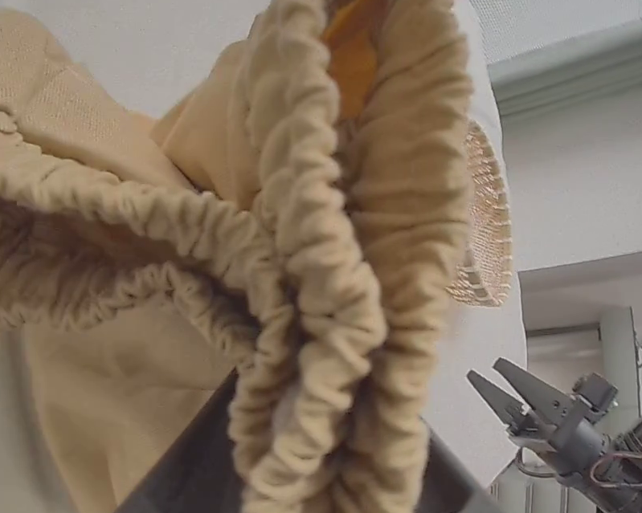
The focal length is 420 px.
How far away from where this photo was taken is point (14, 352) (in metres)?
0.173

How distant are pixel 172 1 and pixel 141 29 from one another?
0.041 m

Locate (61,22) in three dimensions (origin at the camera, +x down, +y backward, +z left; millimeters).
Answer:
(-128, -187, 152)

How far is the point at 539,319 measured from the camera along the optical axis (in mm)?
2332

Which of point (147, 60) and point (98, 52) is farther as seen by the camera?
point (147, 60)

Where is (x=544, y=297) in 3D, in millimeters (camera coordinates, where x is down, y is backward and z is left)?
(284, -2314, -1288)

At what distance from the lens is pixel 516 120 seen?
75.82 inches

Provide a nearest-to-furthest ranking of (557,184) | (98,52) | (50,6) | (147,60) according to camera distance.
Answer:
(50,6) → (98,52) → (147,60) → (557,184)

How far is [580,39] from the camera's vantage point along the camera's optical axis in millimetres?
1430

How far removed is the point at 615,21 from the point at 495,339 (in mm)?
1515

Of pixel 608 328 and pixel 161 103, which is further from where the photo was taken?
pixel 608 328

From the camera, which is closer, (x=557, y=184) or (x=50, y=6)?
(x=50, y=6)

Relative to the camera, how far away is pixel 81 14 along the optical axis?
0.197 m

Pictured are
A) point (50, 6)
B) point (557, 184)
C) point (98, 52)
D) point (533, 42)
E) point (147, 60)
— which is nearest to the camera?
point (50, 6)

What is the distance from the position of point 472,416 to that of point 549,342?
6.495 feet

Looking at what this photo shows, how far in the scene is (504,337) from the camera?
88.9cm

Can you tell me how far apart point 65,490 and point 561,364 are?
2647 mm

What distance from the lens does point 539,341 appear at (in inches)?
92.23

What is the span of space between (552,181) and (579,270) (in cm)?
48.2

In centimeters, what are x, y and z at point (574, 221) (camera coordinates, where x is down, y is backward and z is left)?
(-11.5, -181.4, -120.0)

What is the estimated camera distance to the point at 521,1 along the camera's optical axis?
1309mm

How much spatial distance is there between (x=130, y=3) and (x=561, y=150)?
2.094m

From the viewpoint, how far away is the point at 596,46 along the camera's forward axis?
1388 mm
